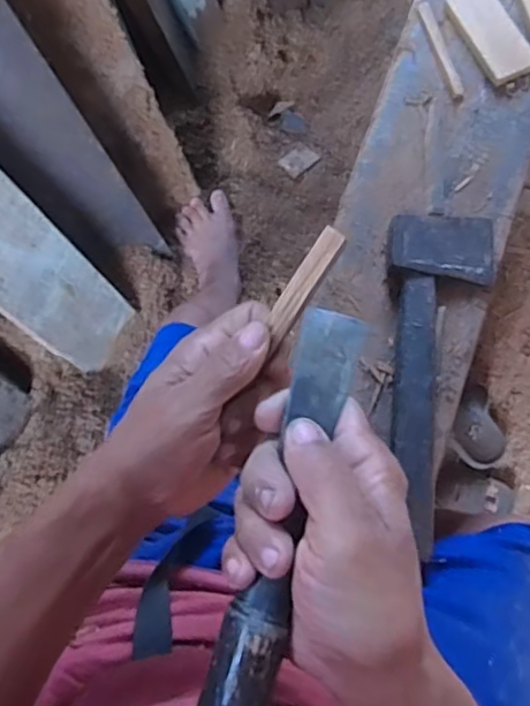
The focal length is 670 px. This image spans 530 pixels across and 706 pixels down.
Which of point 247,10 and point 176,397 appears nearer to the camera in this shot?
point 176,397

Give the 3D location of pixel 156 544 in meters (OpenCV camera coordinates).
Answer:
(-0.086, 0.149, 0.562)

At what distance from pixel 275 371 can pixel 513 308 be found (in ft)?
3.425

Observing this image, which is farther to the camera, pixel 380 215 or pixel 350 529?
pixel 380 215

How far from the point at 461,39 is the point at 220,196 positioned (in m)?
0.556

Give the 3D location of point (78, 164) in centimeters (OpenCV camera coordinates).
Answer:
(-24.9, -25.7, 88.3)

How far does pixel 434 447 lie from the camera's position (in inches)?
25.86

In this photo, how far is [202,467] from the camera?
0.361 metres

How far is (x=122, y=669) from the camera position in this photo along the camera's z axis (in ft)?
1.476

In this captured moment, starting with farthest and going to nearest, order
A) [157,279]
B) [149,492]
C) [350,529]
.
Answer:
[157,279] > [149,492] > [350,529]

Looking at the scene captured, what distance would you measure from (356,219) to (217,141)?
59.1cm

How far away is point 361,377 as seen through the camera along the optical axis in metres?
0.676

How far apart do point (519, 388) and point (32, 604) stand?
1.068m

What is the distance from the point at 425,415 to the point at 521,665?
21.9cm

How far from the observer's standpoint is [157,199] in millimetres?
1096

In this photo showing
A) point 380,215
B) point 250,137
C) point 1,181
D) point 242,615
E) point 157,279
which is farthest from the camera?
point 250,137

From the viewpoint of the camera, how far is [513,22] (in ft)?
2.308

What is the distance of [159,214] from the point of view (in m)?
1.114

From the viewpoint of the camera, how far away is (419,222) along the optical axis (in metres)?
0.663

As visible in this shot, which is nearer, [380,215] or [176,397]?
[176,397]

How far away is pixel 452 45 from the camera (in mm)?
718

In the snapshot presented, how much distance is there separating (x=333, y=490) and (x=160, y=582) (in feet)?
0.840

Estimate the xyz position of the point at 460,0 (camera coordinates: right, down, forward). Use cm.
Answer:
(22.5, -40.7, 71.6)
